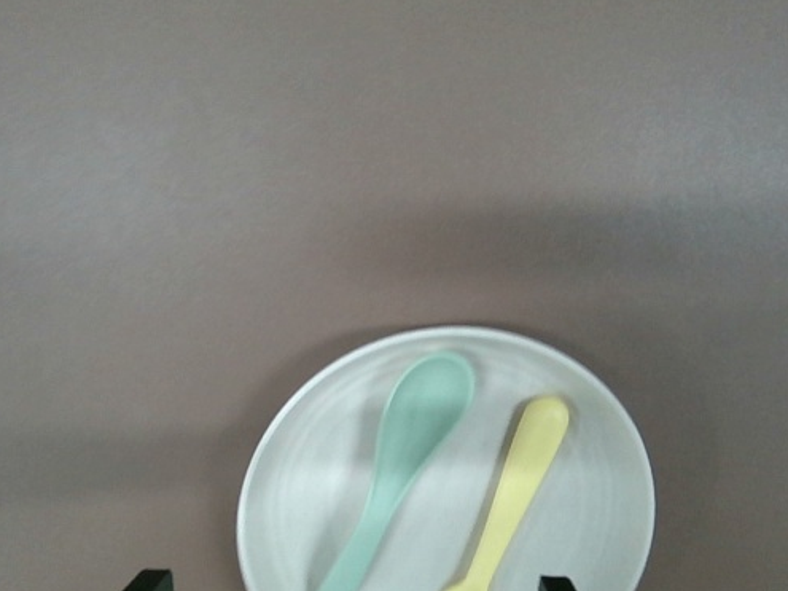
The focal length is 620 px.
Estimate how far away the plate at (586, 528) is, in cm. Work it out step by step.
Physical size ≈ 19.7 cm
Edges: (237, 518), (653, 518)
Apparent size = 653 − 237 = 416 px
Depth = focal length × physical size / apparent size = 620 × 19.7 / 416 = 29.4 cm
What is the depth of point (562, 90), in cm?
26.9
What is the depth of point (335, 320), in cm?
28.9
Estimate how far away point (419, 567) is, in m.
0.321
